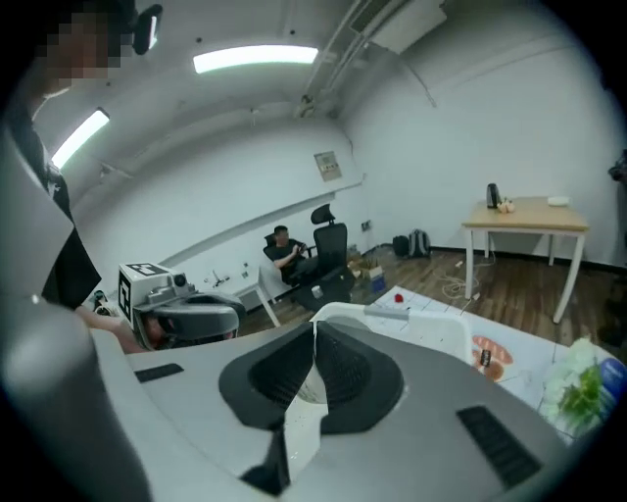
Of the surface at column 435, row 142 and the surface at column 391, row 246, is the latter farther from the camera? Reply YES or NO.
YES
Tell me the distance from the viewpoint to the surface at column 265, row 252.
2.11 metres
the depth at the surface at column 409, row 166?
1.89 metres
